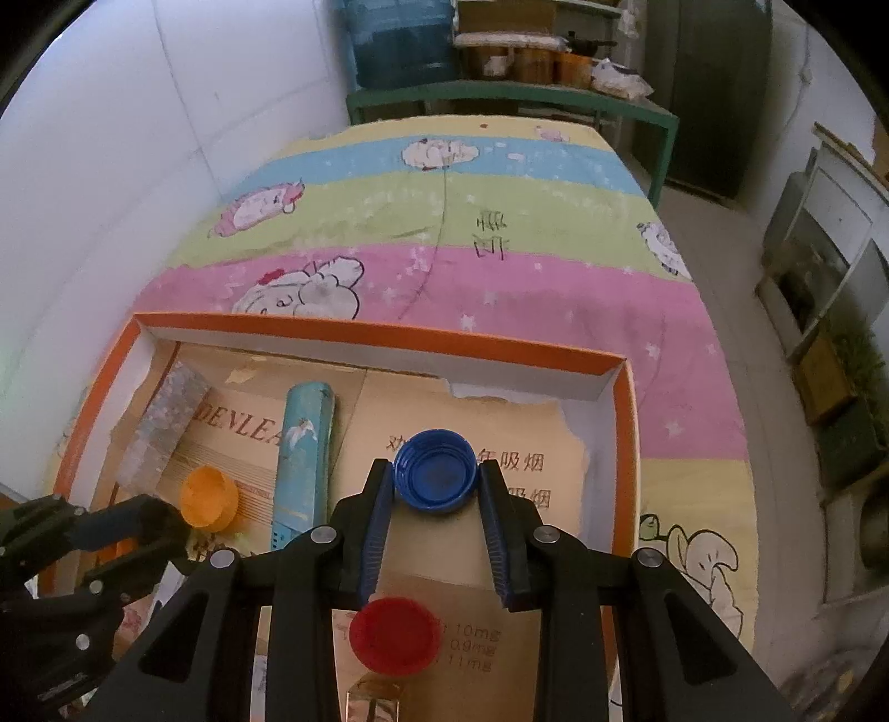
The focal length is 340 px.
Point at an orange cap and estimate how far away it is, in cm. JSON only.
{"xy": [210, 496], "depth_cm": 12.1}
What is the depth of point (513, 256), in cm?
20.5
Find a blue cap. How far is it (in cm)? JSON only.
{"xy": [436, 478], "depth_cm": 12.4}
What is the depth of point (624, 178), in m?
0.276
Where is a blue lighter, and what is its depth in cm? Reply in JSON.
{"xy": [306, 461], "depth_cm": 12.6}
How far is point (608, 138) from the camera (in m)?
1.343
